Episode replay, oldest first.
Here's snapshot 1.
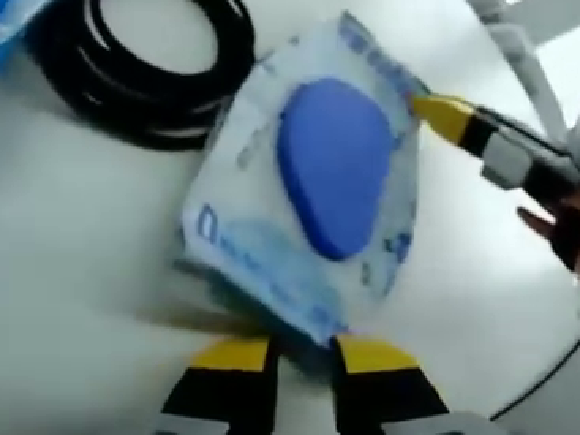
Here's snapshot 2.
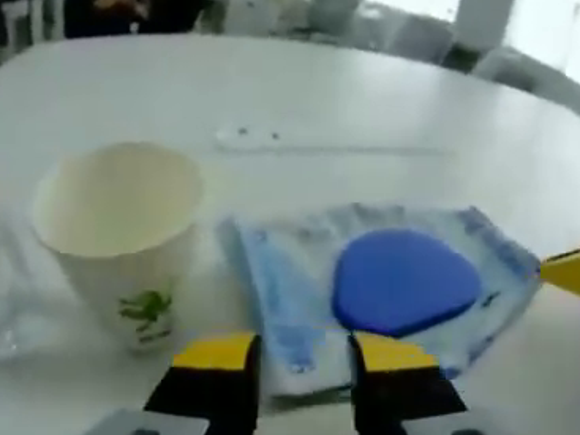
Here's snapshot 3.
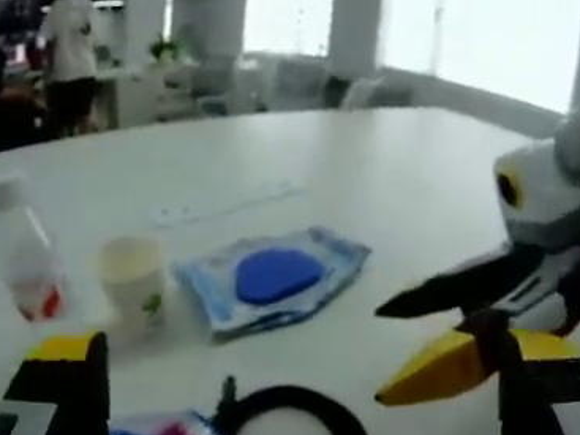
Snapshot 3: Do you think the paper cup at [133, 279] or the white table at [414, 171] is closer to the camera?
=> the paper cup
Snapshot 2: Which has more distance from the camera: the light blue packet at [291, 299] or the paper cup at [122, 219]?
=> The farther one is the light blue packet.
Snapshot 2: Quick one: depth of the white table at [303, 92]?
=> The white table at [303, 92] sits about 18.6 inches away.
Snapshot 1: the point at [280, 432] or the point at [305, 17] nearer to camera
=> Looks like the point at [280, 432].
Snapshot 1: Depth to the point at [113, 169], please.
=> 4.1 inches or so.
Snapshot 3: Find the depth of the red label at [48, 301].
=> 8.0 inches or so.
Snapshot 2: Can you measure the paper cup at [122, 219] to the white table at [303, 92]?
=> Close to 16.3 inches.
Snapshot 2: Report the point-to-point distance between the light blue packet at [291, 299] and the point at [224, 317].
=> My estimate is 1.4 inches.
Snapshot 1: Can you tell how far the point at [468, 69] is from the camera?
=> Estimated at 18.6 inches.
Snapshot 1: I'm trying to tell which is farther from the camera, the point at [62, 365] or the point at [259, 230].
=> The more distant is the point at [259, 230].
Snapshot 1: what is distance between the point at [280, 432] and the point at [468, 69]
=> Estimated: 22.8 inches.
